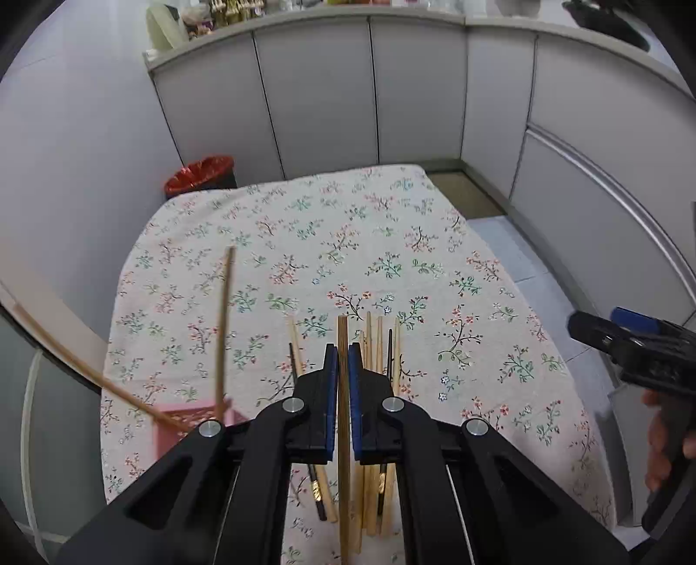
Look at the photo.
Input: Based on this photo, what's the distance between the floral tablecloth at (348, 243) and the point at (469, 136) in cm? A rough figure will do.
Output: roughly 96 cm
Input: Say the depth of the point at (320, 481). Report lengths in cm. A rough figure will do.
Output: roughly 20 cm
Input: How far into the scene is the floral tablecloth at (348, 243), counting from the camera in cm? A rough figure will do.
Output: roughly 40 cm
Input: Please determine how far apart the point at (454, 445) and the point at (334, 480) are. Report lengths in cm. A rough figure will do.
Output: roughly 19 cm
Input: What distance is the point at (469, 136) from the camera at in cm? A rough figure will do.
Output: roughly 93 cm
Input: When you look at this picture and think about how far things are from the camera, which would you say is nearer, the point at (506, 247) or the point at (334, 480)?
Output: the point at (334, 480)
